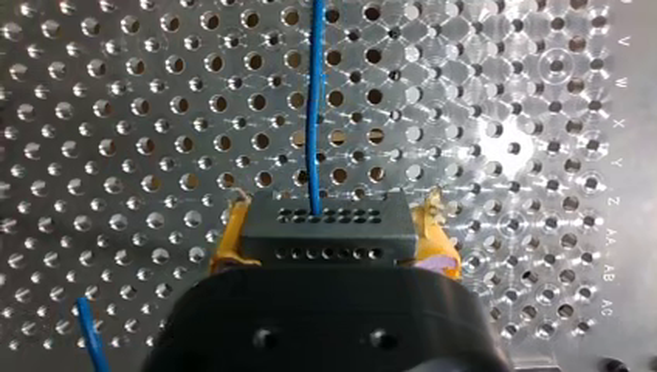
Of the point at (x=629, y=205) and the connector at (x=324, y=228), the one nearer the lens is the connector at (x=324, y=228).
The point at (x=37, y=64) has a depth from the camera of 24.1 cm.
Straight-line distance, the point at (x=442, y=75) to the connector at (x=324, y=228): 15.9 cm.
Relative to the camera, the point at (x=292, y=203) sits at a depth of 12.3 cm.
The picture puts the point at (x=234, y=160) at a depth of 24.9 cm.
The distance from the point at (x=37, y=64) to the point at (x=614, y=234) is 31.9 cm.
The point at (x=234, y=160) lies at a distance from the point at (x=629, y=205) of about 21.4 cm.
